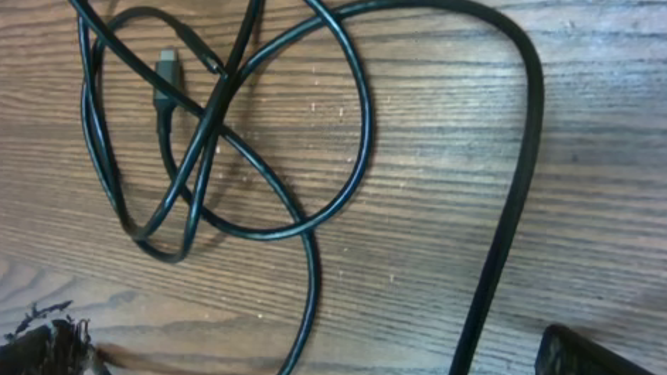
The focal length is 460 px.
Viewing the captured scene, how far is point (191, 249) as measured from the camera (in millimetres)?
228

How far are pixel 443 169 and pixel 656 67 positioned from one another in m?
0.07

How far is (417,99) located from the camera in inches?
6.87

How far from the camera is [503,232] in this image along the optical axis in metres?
0.17

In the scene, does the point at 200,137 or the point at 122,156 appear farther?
the point at 122,156

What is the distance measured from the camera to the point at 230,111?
21.0cm

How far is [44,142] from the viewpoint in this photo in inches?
10.55

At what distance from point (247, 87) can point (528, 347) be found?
15.4 cm

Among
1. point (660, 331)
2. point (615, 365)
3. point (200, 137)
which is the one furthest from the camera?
point (200, 137)

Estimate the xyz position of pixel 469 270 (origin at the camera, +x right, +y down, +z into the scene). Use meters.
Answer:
(0.050, 0.031, 0.174)

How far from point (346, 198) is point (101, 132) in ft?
0.48

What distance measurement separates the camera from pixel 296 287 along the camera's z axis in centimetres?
20.5

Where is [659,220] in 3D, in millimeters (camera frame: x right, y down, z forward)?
(102, 10, 148)

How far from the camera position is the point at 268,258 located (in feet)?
0.69

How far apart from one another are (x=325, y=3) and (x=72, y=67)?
0.16 meters

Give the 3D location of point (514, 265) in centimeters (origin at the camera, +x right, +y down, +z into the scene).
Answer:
(6.5, 2.8, 16.7)

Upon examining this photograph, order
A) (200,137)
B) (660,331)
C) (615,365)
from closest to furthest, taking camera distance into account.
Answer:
(615,365) → (660,331) → (200,137)

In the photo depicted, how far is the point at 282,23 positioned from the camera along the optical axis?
19.4cm

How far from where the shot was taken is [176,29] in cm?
21.5

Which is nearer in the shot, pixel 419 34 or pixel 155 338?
pixel 419 34

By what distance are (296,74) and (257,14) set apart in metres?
0.03

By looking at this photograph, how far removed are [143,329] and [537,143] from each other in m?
0.22
